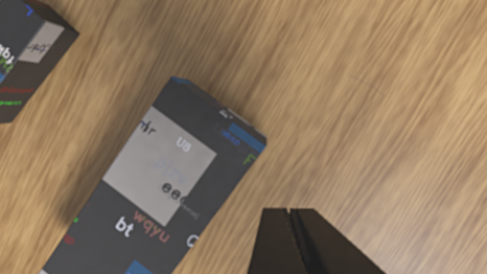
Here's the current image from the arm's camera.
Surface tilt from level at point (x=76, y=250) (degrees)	0
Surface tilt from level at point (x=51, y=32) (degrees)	90
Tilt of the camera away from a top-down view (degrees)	8
